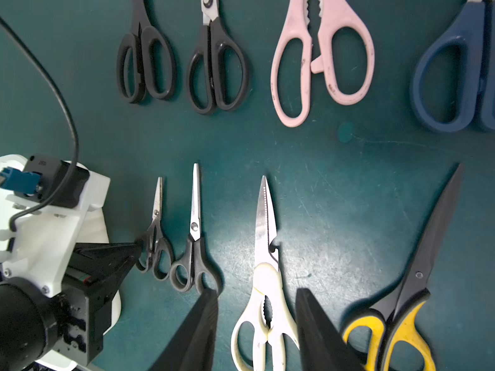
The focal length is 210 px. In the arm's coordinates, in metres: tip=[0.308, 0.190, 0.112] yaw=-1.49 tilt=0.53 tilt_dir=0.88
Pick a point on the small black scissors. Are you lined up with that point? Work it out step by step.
Small black scissors: pixel (155, 251)
Spot straight below the gripper: (296, 235)
Error right in the picture ≈ -0.165 m
Error up in the picture ≈ -0.039 m
Picture right, in the arm's axes = (cos(yaw), sin(yaw)) = (cos(-1.49), sin(-1.49)) = (0.081, -0.997)
Picture up, in the arm's axes = (-sin(yaw), cos(yaw)) = (0.997, 0.081)
Move = error right · picture right + error up · picture up = -0.165 · (0.081, -0.997) + (-0.039) · (0.997, 0.081) = (-0.052, 0.161) m
Goal = tip + move = (0.308, 0.190) + (-0.052, 0.161) = (0.256, 0.351) m
Distance to move = √((-0.052)² + 0.161²) = 0.169 m
Lined up (within 0.02 m)? 0.169 ≥ 0.02, so no
